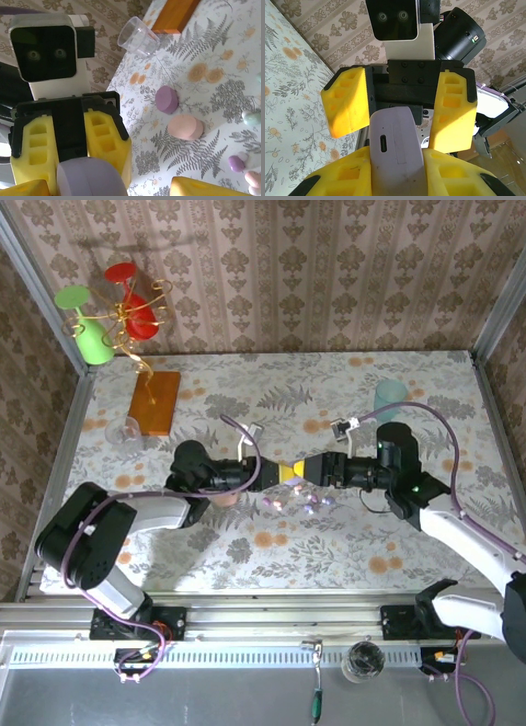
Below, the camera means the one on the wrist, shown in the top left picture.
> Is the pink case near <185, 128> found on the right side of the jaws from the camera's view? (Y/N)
Y
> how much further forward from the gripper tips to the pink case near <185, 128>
That'd be 20.0 centimetres.
